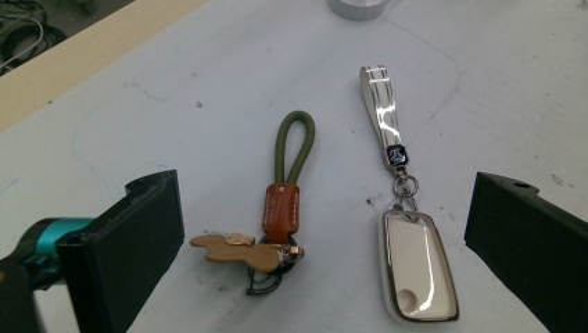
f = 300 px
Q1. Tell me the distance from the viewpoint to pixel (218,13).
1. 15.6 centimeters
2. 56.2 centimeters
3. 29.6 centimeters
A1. 3

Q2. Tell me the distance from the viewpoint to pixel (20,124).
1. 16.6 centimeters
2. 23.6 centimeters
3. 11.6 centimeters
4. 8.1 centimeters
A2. 2

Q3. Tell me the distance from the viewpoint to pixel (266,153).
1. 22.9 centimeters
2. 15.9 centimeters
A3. 1

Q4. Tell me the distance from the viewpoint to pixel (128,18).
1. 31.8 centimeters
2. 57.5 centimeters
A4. 1

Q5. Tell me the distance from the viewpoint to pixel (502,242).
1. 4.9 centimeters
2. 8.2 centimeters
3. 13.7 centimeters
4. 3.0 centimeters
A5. 2

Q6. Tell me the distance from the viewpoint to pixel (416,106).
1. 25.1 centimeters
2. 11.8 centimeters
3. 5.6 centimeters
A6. 1

